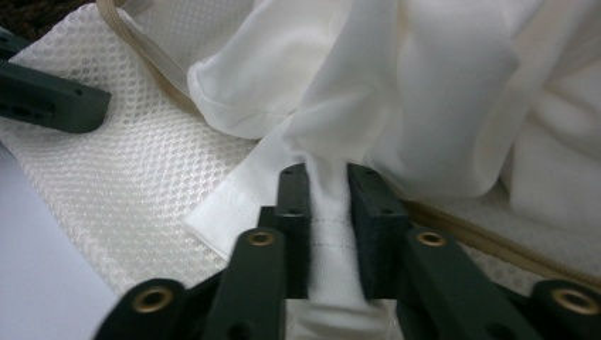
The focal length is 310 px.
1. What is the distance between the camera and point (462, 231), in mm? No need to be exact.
about 93 millimeters
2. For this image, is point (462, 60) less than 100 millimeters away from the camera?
yes
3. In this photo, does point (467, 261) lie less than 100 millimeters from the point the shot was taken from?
yes
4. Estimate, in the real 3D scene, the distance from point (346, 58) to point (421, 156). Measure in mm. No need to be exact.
about 33 millimeters
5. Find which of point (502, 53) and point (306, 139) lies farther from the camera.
point (306, 139)
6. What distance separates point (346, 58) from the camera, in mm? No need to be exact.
about 82 millimeters
